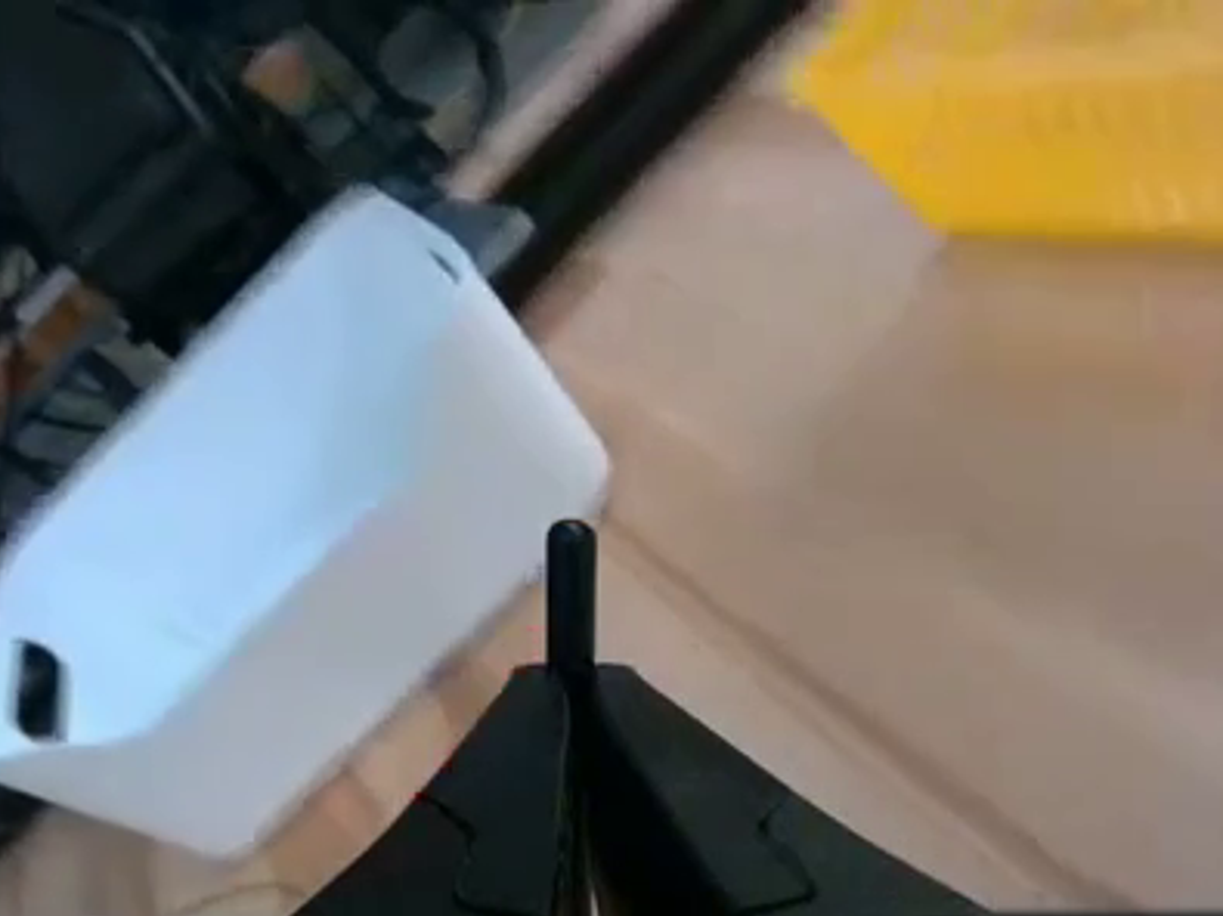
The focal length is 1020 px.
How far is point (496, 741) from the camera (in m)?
0.087
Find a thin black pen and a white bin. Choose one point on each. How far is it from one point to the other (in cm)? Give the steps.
Thin black pen: at (565, 620), depth ~ 10.6 cm
White bin: at (255, 558), depth ~ 38.9 cm
Gap across the image ~ 10.0 cm
Depth gap = 38.9 - 10.6 = 28.3 cm
Distance = sqrt(gap across the image**2 + depth gap**2) = sqrt(10.0**2 + 28.3**2) = 30.0 cm
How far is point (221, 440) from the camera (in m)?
0.370
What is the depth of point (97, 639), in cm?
36.3
